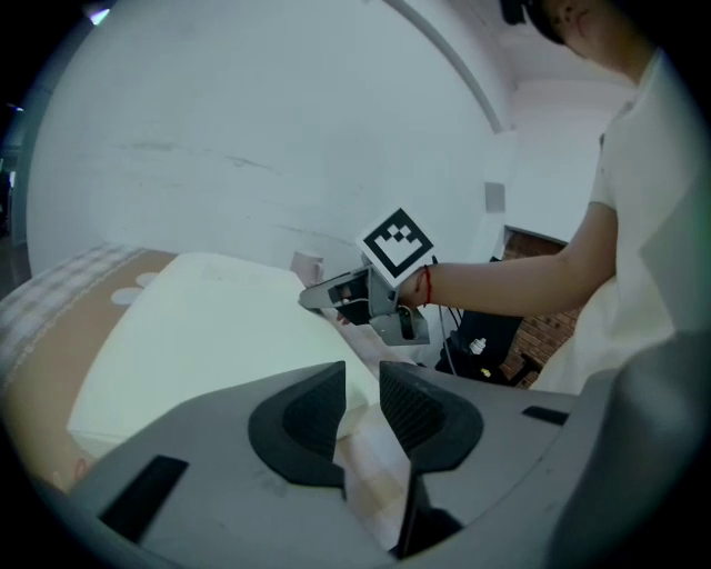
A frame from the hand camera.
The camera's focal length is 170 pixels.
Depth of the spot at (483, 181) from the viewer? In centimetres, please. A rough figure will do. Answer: 90 cm from the camera.
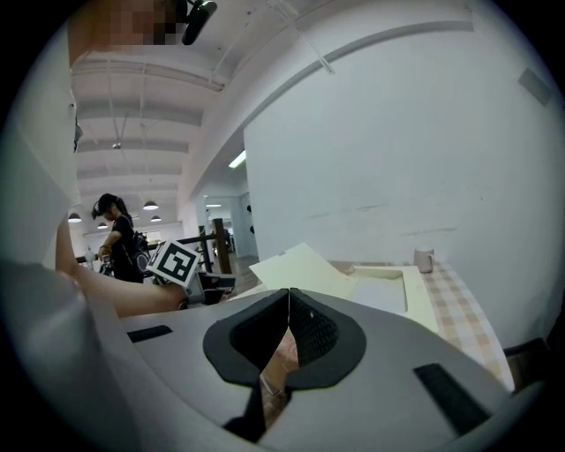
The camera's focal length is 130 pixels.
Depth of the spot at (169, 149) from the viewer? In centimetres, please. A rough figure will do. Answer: 275 cm from the camera.
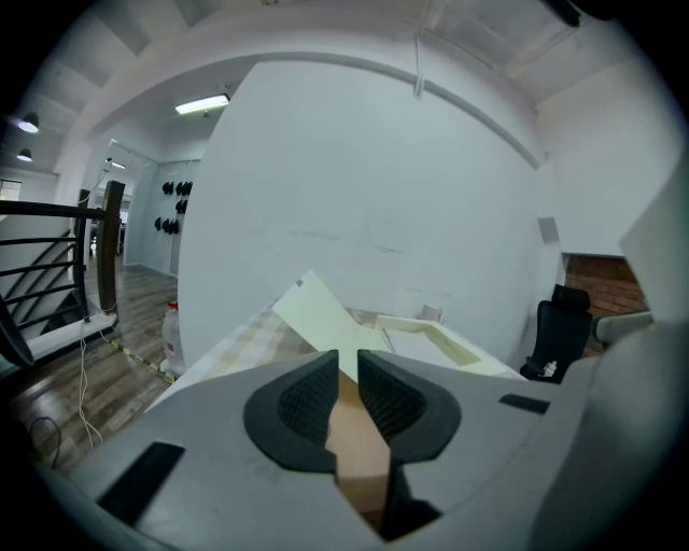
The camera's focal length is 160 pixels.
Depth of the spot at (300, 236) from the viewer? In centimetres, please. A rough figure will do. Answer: 65 cm from the camera.
